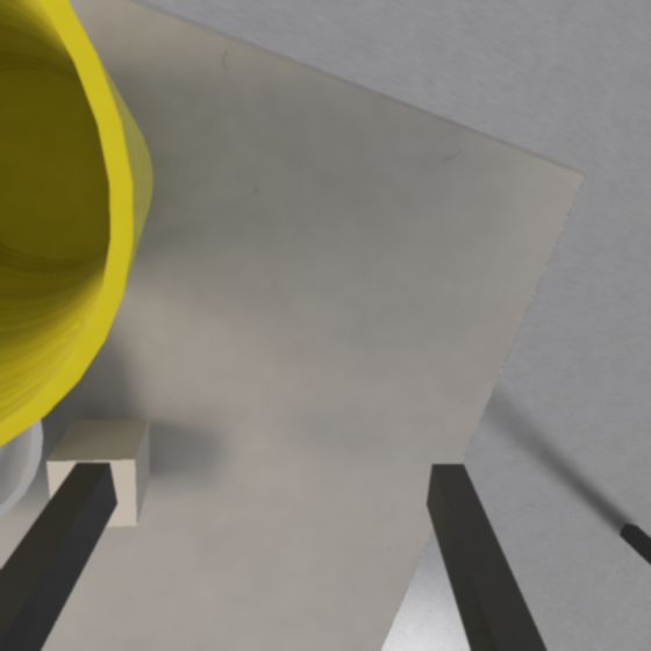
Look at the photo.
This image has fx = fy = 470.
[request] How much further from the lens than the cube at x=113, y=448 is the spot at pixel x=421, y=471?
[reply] 5.4cm.
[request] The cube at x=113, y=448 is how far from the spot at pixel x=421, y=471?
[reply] 13.6cm.
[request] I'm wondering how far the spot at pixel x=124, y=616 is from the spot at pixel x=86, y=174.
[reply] 19.7cm.
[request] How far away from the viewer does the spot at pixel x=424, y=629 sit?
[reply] 158.4cm.
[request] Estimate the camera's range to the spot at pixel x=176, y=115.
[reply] 15.7cm.
